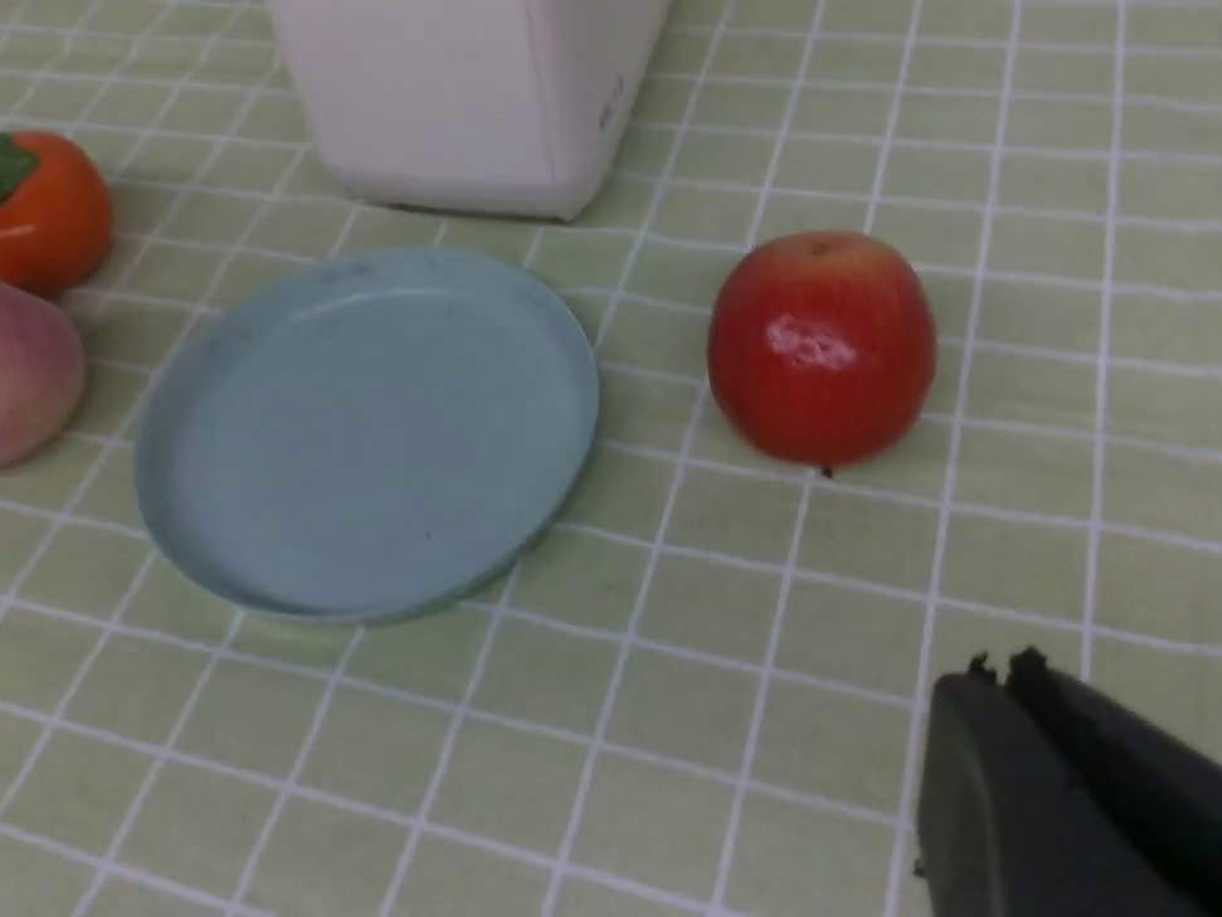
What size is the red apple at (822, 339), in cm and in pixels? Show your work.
Actual span: about 8.1 cm
Edge pixels: (822, 232), (822, 468)
Apparent span = 468 - 232 = 236 px
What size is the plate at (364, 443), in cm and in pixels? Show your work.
Actual span: about 18.6 cm
Edge pixels: (137, 488), (599, 389)
Apparent span = sqrt((599 - 137)^2 + (488 - 389)^2) = 472 px
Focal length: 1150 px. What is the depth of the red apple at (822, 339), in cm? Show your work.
Distance = focal length * actual span / apparent span = 1150 * 8.1 / 236 = 39.5 cm
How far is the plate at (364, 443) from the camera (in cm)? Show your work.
Distance = focal length * actual span / apparent span = 1150 * 18.6 / 472 = 45.3 cm
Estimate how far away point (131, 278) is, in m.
0.568
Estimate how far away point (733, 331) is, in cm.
39.5
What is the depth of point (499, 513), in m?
0.437
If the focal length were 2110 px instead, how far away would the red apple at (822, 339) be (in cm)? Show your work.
Distance = focal length * actual span / apparent span = 2110 * 8.1 / 236 = 72.4 cm
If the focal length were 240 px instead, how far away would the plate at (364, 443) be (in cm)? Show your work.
Distance = focal length * actual span / apparent span = 240 * 18.6 / 472 = 9.5 cm
